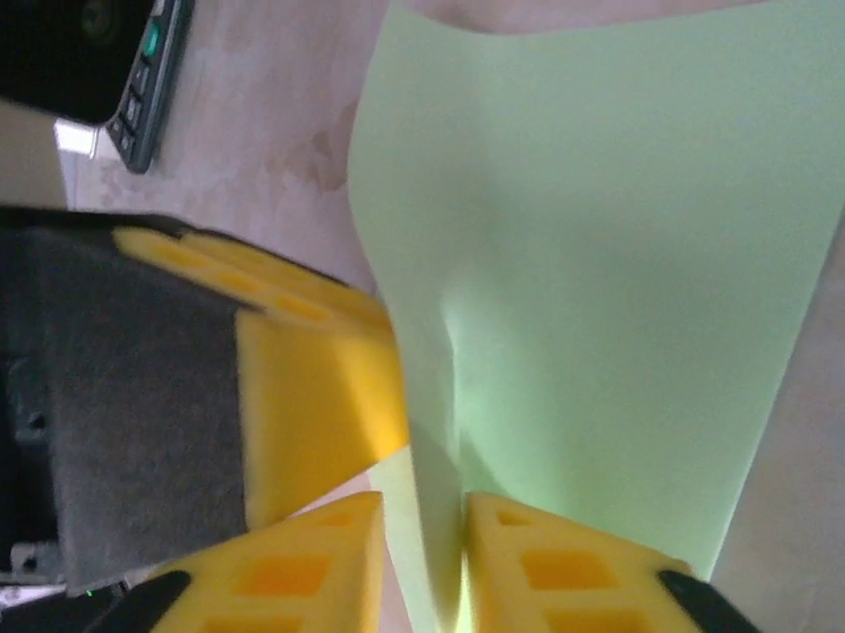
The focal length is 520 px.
- Guess how far the green paper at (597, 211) is from the lens. (Unit: cm) Answer in a sentence.
- The green paper sits 9.6 cm from the camera.
- Would the gripper still be short of the calculator after advancing 30 cm in the direction it points? Yes or no?
- No
- How much left-right adjustment before the fingers are lined up with the green paper? (Unit: cm) Answer in a sentence.
- The off-center distance of the green paper from the gripper centerline is 3.2 cm right.
- how far left or right do the fingers have to go to be in line with the calculator
(Unit: cm) Answer in a sentence.
- Centering the tool tip on the calculator calls for a sideways translation of 16.4 cm left.
